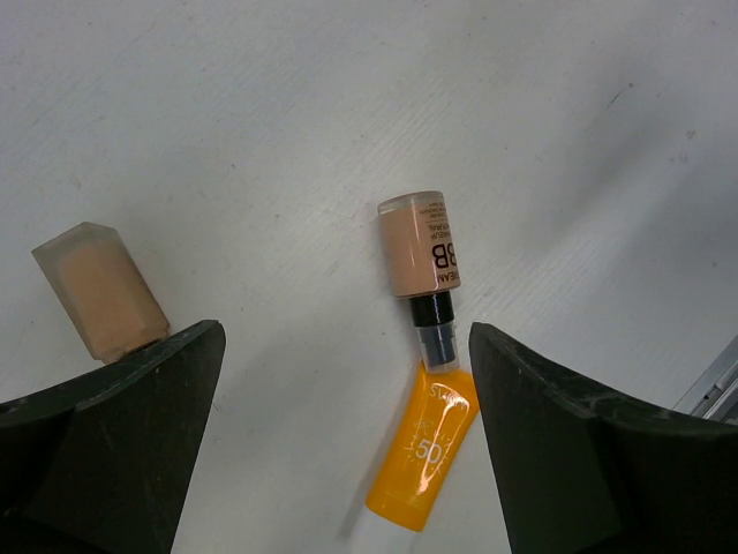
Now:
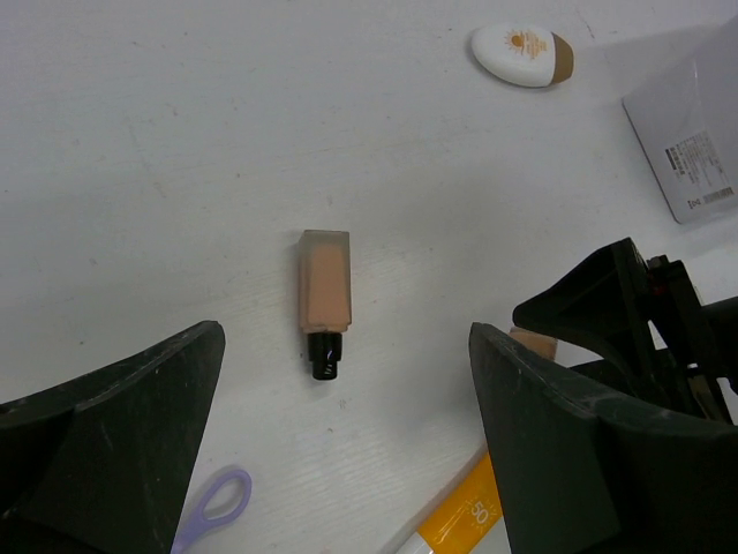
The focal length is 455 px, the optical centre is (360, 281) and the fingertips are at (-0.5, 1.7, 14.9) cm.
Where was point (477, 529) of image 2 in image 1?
[434, 471]
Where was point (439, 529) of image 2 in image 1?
[386, 492]
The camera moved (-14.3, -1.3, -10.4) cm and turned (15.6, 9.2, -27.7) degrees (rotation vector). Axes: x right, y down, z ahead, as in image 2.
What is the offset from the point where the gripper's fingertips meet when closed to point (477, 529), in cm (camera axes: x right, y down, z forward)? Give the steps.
Match in image 1: (434, 471)
Lens distortion: small
With the camera's turn undone = (434, 471) rotated by (-15.6, -9.2, 27.7) degrees = (222, 633)
Shift in x = 222 - 477 = -255 px
Pixels from centre = 222 - 360 = -138 px
Depth = (focal length * move right - pixels from centre * move ahead) / shift = (455 * (-14.3) - (-138) * (-10.4)) / (-255) = (-6506.5 - 1435.2) / (-255) = -7941.7 / (-255) = 31.1 cm
Right of the camera ≈ 8.2 cm
Down from the camera ≈ 17.1 cm
From the fingertips = (right, down, depth) - fingertips = (8.2, 17.1, 31.1) - (-0.5, 1.7, 14.9) = (8.7, 15.4, 16.2) cm
Between the fingers? no
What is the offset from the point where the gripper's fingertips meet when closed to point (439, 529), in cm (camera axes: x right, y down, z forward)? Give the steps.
Match in image 1: (386, 492)
Lens distortion: small
With the camera's turn undone = (386, 492) rotated by (-15.6, -9.2, 27.7) degrees = (156, 637)
Shift in x = 156 - 439 = -283 px
Pixels from centre = 156 - 360 = -204 px
Depth = (focal length * move right - pixels from centre * move ahead) / shift = (455 * (-14.3) - (-204) * (-10.4)) / (-283) = (-6506.5 - 2121.6) / (-283) = -8628.1 / (-283) = 30.5 cm
Right of the camera ≈ 5.4 cm
Down from the camera ≈ 16.8 cm
From the fingertips = (right, down, depth) - fingertips = (5.4, 16.8, 30.5) - (-0.5, 1.7, 14.9) = (5.9, 15.1, 15.6) cm
Between the fingers? no
